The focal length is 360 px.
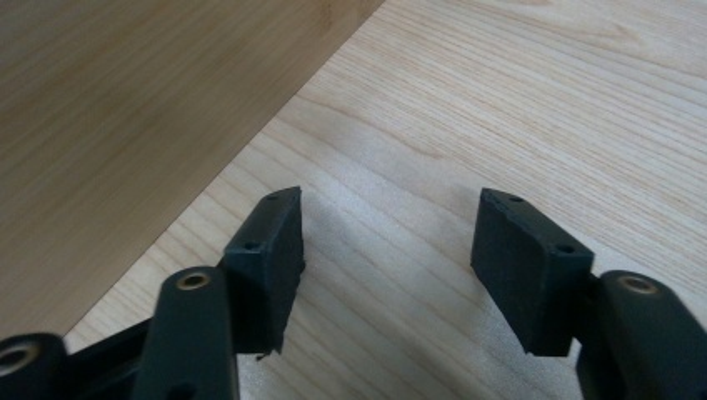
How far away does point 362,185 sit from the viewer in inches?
4.65

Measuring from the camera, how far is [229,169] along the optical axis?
12.1cm

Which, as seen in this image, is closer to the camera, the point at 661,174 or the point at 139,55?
the point at 139,55

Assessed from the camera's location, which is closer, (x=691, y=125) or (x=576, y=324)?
(x=576, y=324)

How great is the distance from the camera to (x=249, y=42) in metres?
0.10

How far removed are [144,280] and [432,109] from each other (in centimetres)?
10.9

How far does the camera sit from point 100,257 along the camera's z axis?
0.10 m

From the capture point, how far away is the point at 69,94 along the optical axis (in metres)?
0.07

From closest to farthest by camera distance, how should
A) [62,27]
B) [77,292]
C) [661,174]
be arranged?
[62,27], [77,292], [661,174]

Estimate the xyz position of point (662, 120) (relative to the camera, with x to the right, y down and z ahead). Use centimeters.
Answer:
(11.1, -2.8, 12.8)

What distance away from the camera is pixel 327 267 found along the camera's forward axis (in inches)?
4.23

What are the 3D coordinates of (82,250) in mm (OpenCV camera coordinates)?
(-68, 13, 90)

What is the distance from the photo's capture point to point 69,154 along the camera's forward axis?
0.246ft

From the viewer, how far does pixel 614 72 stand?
0.452 ft

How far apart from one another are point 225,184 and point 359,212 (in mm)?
45

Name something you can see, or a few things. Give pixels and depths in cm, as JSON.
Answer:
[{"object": "box wall", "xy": [125, 109], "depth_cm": 8.0}]

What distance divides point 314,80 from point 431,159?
5.3 cm

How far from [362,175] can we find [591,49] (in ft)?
0.35
